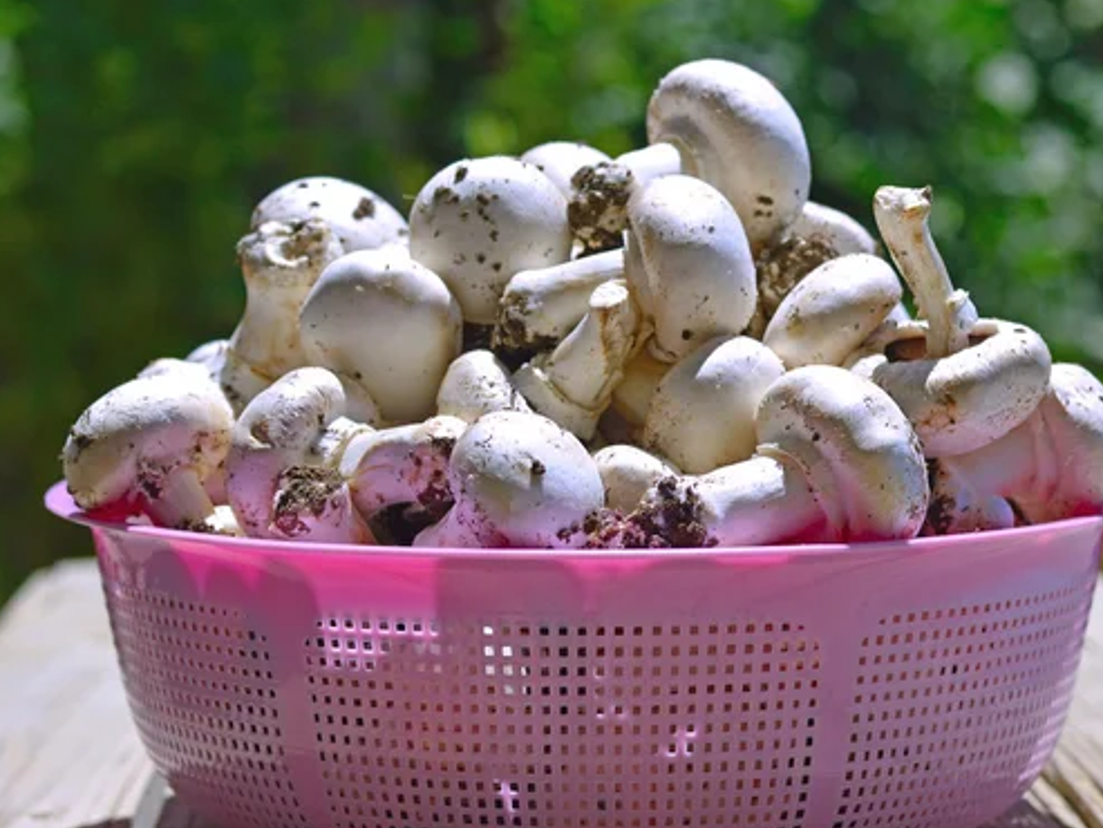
<question>How far are the mushroom stem @ (925, 267) and the pile of mushrooms @ (600, 365) from each other?
a. 14 in b. 29 in c. 3 in d. 7 in</question>
<answer>c</answer>
<question>How far are the white mushroom cap @ (1045, 457) and the plastic colander @ (602, 694) from each other?
a. 3 in b. 5 in</question>
<answer>b</answer>
<question>How far are the mushroom with dirt @ (797, 475) and the spot at (712, 101) from each other?
a. 10 in b. 2 in c. 5 in d. 1 in</question>
<answer>c</answer>
<question>How far are the spot at (784, 153) and the spot at (560, 453) from each other?
a. 8 in b. 18 in c. 12 in d. 5 in</question>
<answer>d</answer>
<question>how far away is the mushroom with dirt @ (797, 475) from the camera in this shot
a. 46 in b. 26 in c. 80 in</question>
<answer>b</answer>
<question>Checking: how far is the white mushroom cap @ (1045, 457) from my camera right now?
a. 59 in b. 126 in c. 13 in d. 27 in</question>
<answer>d</answer>
<question>How far away from the viewer does the spot at (560, 453) sit?
a. 25 in b. 9 in c. 43 in d. 15 in</question>
<answer>a</answer>
<question>From this vantage point, how far off is the pile of mushrooms?
a. 9 in b. 16 in c. 27 in</question>
<answer>c</answer>
